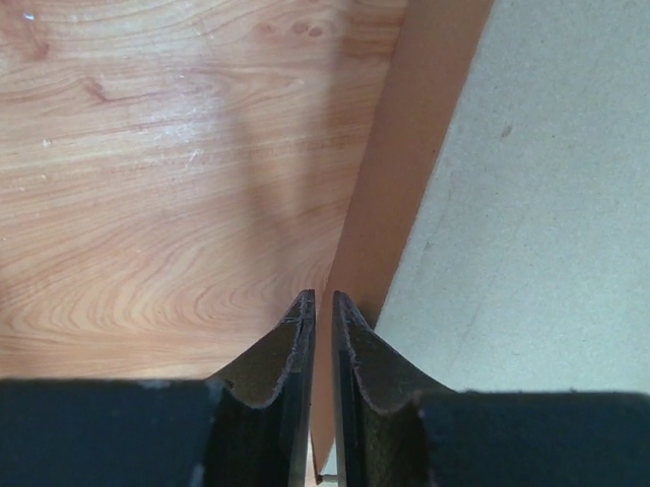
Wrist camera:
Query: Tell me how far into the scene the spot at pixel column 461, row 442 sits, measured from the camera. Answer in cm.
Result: 3.1 cm, roughly.
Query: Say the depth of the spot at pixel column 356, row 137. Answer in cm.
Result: It's 16.5 cm away.
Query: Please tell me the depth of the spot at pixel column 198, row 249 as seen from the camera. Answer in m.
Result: The spot at pixel column 198, row 249 sits about 0.179 m away.
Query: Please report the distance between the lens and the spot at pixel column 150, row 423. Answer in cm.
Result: It's 3.1 cm away.
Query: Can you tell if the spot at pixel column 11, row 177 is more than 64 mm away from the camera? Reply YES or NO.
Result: YES
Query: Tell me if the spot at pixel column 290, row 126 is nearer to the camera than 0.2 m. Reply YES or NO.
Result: YES
